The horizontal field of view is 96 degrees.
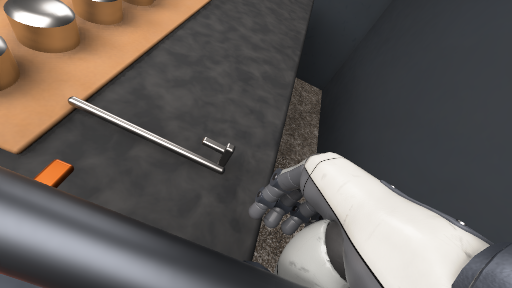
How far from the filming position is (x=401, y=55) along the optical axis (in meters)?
1.110

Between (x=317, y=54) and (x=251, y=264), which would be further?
(x=317, y=54)

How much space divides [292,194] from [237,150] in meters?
0.250

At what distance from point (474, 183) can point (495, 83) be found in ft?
0.949

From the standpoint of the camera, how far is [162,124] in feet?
1.328

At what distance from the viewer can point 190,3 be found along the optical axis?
0.666m

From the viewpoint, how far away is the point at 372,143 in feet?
3.349

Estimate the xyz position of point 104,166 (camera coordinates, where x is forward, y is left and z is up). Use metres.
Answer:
(0.328, 0.216, -0.032)

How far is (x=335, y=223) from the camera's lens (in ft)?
0.310

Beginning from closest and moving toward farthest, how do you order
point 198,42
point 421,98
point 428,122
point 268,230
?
point 198,42
point 428,122
point 421,98
point 268,230

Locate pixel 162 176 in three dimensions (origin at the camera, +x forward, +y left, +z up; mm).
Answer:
(351, 143, -50)

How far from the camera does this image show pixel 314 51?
1844 mm

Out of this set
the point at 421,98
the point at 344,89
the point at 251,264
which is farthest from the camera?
the point at 344,89

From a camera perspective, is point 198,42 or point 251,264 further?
point 198,42

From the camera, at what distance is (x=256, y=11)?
0.829 m

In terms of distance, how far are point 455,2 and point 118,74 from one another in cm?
123.3

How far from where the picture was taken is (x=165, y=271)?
2.53 inches

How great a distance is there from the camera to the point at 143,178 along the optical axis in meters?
0.338

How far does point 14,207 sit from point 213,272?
56 mm

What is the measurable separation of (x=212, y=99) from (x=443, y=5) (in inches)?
44.36

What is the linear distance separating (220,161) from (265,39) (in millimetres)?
525

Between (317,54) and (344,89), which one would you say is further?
(317,54)

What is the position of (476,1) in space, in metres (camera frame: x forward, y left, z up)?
(0.812, -0.778, 0.503)
